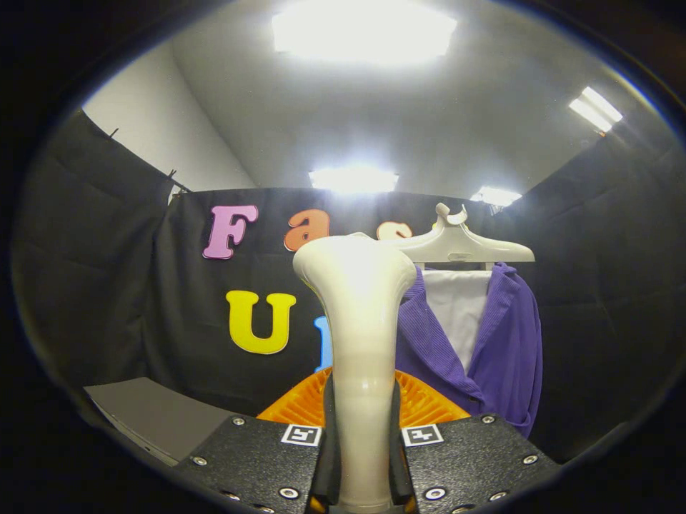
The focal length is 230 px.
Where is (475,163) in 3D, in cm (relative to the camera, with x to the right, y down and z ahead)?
(156.1, -133.0, 228.0)

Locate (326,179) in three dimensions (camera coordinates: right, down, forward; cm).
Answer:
(-23.7, -118.0, 295.0)

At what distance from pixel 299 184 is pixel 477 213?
8.904 ft

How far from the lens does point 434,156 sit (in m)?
2.335

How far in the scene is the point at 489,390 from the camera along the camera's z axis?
0.268 metres

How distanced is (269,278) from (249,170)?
2.500 m

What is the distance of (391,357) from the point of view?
114mm

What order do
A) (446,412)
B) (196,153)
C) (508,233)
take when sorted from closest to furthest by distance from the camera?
(446,412), (508,233), (196,153)

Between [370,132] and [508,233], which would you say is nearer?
[508,233]

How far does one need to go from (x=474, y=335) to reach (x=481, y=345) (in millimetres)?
32

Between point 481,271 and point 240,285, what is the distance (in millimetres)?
922

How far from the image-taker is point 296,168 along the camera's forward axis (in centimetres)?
281.2

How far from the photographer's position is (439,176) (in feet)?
8.973

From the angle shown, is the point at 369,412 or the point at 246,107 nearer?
the point at 369,412

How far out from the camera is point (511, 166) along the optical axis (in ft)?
7.017

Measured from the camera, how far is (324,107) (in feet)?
5.642

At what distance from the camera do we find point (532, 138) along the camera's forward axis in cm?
152.4

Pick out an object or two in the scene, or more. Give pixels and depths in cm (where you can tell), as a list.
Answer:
- cream-white garment steamer [359,335]: 11.5 cm
- white hanger [459,246]
- purple jacket [506,343]: 29.8 cm
